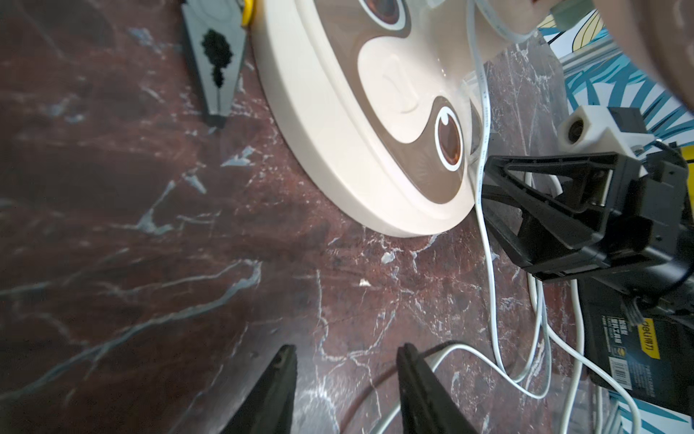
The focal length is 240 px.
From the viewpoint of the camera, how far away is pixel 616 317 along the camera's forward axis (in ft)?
1.256

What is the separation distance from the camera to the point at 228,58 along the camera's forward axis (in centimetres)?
10.2

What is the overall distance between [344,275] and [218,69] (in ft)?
0.363

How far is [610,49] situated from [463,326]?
74.7 centimetres

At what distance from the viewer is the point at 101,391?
8.0 cm

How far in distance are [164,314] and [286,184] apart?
7.2 centimetres

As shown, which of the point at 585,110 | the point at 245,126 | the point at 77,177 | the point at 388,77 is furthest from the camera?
the point at 585,110

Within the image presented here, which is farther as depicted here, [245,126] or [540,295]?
[540,295]

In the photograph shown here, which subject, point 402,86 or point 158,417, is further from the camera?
point 402,86

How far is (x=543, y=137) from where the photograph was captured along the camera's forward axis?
414 millimetres

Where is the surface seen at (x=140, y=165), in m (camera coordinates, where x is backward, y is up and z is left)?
(-0.092, 0.018, 0.078)

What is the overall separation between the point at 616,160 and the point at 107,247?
0.913ft

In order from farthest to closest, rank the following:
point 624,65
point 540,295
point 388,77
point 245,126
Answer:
point 624,65
point 540,295
point 388,77
point 245,126

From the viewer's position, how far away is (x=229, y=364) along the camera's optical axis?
102 mm

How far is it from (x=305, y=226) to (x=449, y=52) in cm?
15.3

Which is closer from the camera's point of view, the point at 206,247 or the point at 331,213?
the point at 206,247

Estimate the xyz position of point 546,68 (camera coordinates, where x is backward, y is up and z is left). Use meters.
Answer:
(-0.479, 0.273, -0.395)

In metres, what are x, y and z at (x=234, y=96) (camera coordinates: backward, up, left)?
(-0.115, 0.053, 0.053)

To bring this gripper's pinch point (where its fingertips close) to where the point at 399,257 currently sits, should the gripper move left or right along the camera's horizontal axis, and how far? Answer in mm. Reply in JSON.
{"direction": "right", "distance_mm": 37}

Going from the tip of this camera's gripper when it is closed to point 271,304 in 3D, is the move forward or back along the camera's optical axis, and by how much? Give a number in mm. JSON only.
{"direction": "forward", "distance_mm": 20}

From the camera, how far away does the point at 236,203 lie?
0.364 feet

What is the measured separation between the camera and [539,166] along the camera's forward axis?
0.180m

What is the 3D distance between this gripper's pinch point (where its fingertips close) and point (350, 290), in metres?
0.049

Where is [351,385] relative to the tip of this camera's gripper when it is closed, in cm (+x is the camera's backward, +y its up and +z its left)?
(-4.1, -3.9, -0.2)

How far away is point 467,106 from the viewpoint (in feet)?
0.642

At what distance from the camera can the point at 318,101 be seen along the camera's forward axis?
11.9 cm

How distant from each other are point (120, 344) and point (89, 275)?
24 millimetres
